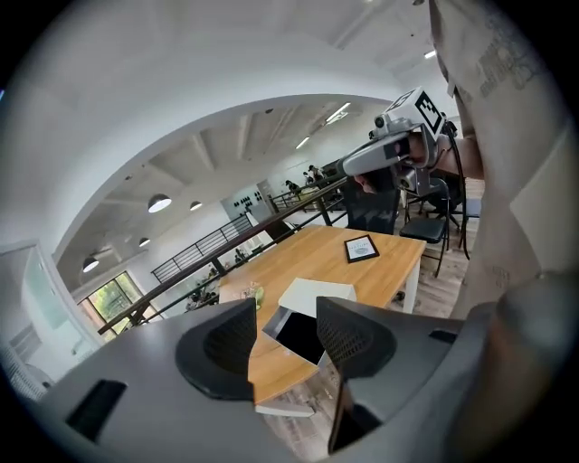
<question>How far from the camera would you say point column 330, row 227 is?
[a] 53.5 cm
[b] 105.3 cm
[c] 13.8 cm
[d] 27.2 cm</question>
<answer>b</answer>
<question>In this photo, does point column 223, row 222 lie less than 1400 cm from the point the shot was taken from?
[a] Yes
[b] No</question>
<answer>a</answer>
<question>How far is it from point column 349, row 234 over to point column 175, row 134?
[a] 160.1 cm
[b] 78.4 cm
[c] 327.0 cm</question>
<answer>a</answer>
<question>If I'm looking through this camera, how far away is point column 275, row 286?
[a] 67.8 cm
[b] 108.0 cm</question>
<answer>a</answer>
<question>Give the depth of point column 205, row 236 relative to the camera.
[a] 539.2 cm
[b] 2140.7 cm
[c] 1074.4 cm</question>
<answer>a</answer>
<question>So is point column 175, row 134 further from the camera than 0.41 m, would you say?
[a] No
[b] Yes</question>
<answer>b</answer>
